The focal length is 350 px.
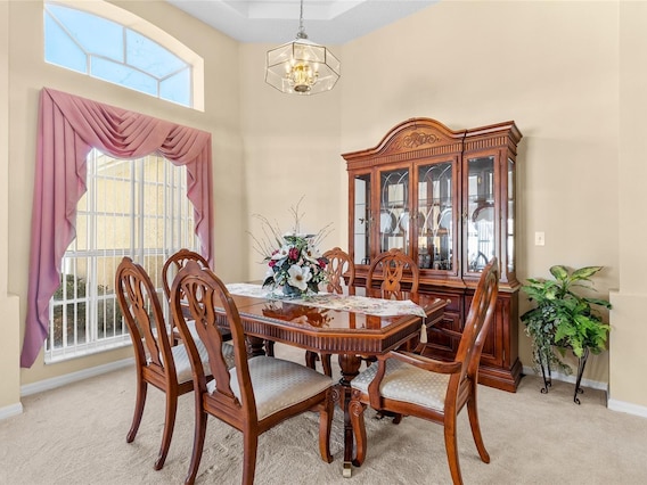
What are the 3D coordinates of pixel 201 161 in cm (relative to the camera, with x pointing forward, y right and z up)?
(379, -132, 88)

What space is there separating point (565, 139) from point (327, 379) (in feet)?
8.89

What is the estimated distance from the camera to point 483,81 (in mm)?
3266

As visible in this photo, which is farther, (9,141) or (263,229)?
(263,229)

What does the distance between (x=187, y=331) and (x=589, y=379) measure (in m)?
3.02

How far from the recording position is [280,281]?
2103 mm

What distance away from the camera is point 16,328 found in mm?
2399

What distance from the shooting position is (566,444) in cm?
196

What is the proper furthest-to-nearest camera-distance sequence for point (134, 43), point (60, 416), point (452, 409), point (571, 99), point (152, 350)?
point (134, 43) → point (571, 99) → point (60, 416) → point (152, 350) → point (452, 409)

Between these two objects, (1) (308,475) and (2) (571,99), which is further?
(2) (571,99)

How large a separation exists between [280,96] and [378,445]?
3.84 meters

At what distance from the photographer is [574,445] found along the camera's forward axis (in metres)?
1.95

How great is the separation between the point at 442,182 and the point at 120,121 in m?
2.89

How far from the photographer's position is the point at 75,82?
9.61 ft

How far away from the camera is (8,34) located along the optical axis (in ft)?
8.12

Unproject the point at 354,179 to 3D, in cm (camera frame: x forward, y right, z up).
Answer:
(364, 33, 66)

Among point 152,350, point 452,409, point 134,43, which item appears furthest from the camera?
point 134,43

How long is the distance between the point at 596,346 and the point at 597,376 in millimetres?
540

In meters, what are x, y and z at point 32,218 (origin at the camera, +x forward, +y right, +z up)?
(2.71, -2.23, 0.19)

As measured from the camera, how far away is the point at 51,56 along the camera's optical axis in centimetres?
290

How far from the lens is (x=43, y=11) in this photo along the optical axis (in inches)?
111

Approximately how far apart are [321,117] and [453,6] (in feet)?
5.72
